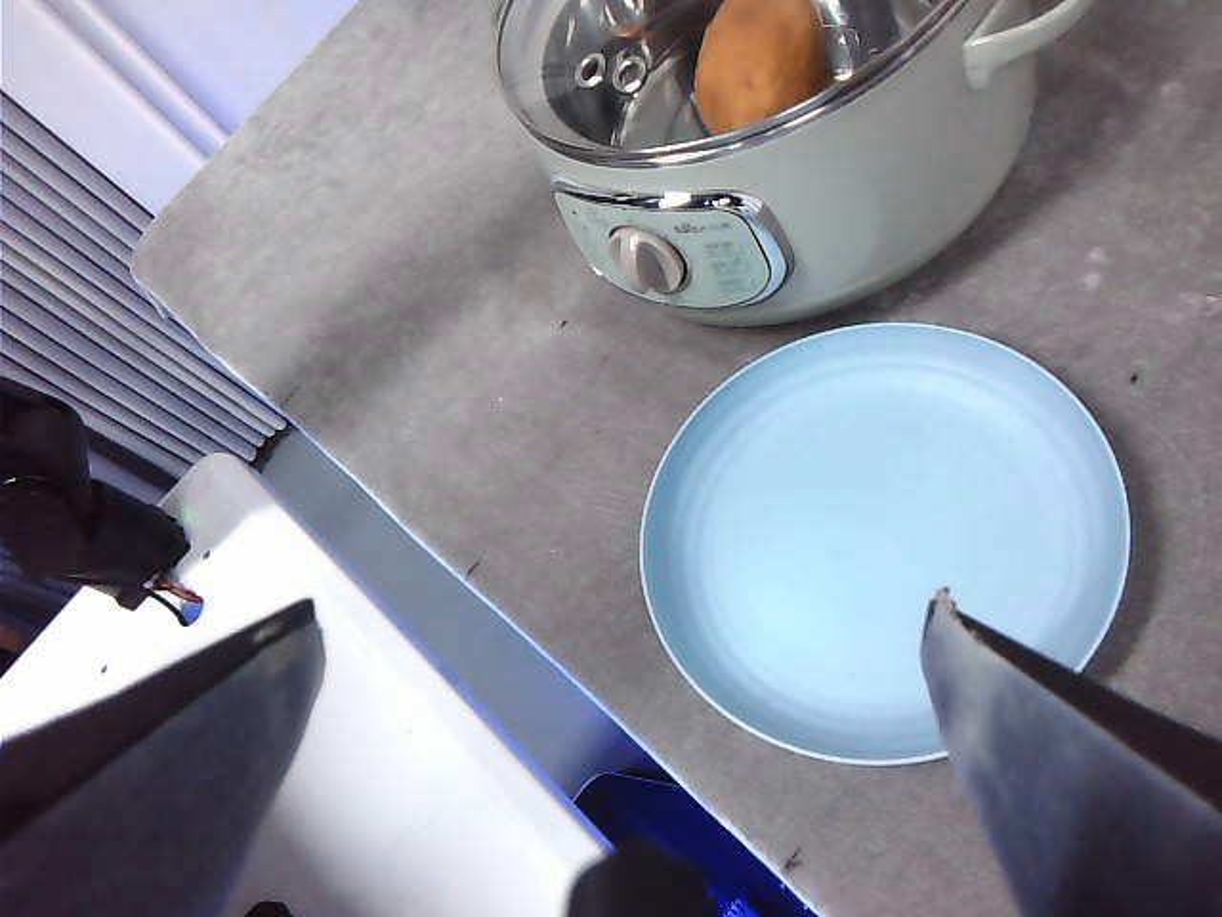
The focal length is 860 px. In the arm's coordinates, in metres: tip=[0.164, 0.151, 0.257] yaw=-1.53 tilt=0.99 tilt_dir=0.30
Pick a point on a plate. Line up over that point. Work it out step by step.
Plate: pixel (884, 535)
Spot straight below the gripper: (848, 855)
Offset right in the image ~ 0.034 m
Offset up in the image ~ 0.125 m
Image right, in the arm's axes = (cos(yaw), sin(yaw)) = (cos(-1.53), sin(-1.53)) = (0.041, -0.999)
Image up, in the arm's axes = (-sin(yaw), cos(yaw)) = (0.999, 0.041)
Move = offset right * image right + offset up * image up = 0.034 * (0.041, -0.999) + 0.125 * (0.999, 0.041) = (0.126, -0.029) m
New position = tip + move = (0.164, 0.151) + (0.126, -0.029) = (0.290, 0.122) m
Distance to move = sqrt(0.126**2 + (-0.029)**2) = 0.129 m
Lined up before the move (within 0.02 m)? 0.129 >= 0.02, so no
